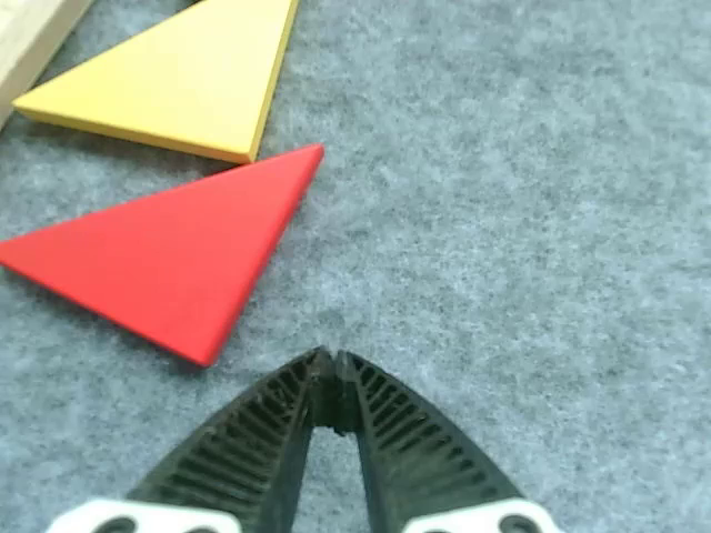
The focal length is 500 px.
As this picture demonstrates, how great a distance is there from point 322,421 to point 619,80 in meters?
0.136

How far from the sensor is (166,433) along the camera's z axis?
13.4 cm

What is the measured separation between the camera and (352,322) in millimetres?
141

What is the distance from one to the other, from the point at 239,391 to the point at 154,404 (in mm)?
22

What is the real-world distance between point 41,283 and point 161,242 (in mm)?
32

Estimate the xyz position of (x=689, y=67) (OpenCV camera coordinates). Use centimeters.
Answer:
(10.2, -6.4, 16.0)

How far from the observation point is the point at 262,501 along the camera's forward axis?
0.078m

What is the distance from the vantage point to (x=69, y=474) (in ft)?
0.429

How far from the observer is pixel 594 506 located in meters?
0.135

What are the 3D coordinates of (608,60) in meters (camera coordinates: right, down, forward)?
(0.075, -0.065, 0.159)

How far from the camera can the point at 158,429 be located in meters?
0.134

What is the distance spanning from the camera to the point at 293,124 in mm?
150

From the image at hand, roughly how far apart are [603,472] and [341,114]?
12.6cm

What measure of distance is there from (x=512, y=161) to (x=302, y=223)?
0.216 feet

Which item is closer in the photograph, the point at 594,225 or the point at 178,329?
the point at 178,329

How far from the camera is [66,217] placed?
142mm

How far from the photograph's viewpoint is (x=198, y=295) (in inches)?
5.13

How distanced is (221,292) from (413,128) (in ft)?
0.244

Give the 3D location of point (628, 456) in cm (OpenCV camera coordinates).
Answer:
(7.1, 5.2, 13.8)
